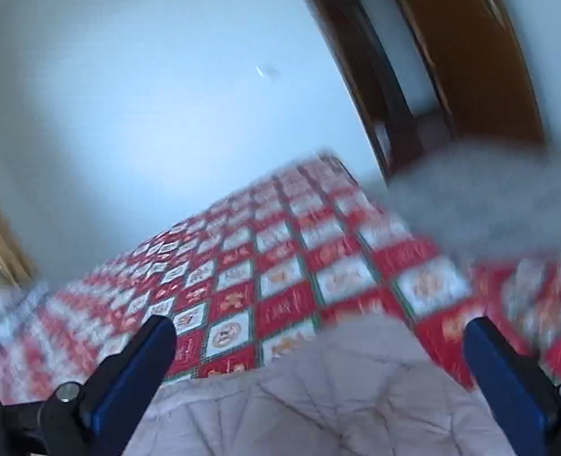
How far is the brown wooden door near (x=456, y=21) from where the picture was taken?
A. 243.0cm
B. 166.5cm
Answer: B
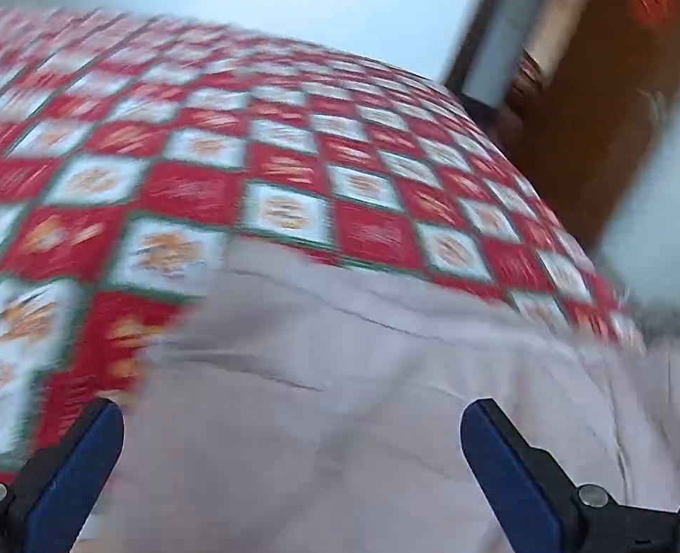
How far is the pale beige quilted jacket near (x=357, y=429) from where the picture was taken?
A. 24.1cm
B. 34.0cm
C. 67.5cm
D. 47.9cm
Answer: A
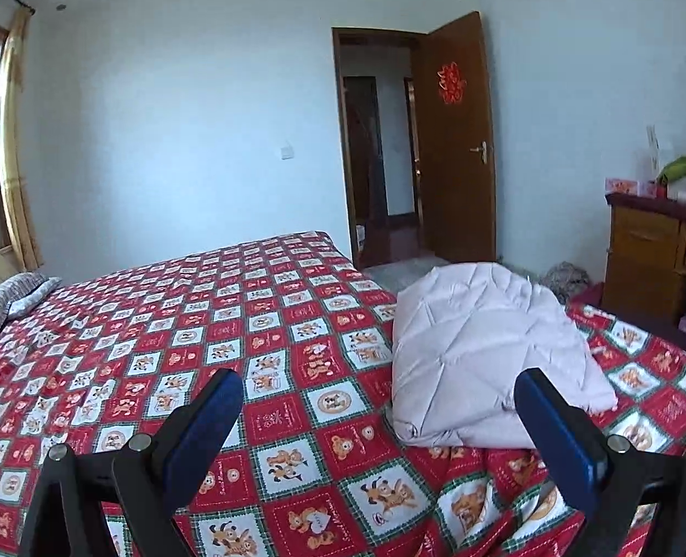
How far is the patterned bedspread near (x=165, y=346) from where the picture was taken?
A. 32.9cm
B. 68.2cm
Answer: B
